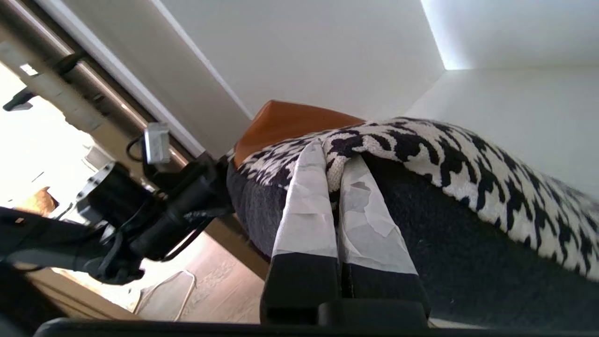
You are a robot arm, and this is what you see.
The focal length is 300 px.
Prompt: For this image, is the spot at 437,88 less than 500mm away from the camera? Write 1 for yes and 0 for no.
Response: 0

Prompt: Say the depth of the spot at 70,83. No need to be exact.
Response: 24in

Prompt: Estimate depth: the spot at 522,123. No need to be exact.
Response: 20in

